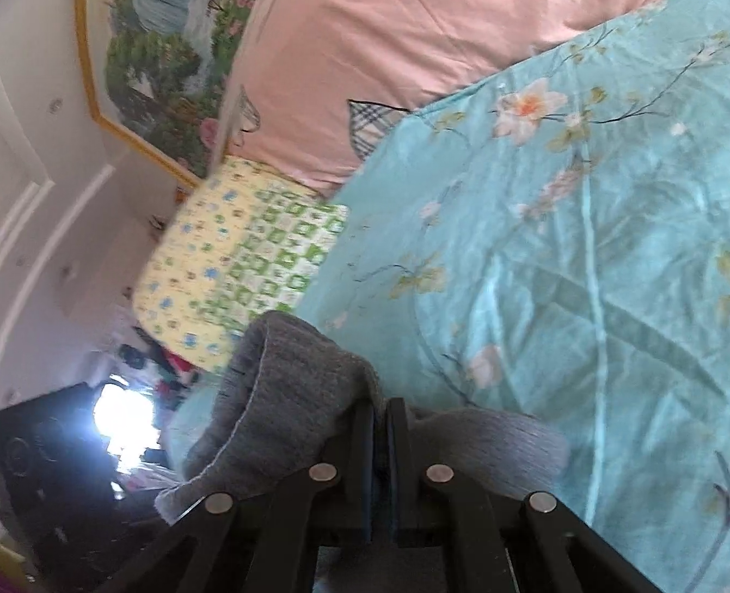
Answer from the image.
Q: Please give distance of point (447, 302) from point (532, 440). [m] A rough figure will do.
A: about 0.17 meters
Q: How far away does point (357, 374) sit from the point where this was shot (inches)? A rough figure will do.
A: about 5 inches
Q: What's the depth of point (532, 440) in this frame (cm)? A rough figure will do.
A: about 9 centimeters
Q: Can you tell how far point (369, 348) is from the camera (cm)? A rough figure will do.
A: about 31 centimeters
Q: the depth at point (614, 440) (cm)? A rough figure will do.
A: about 9 centimeters
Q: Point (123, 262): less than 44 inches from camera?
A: no
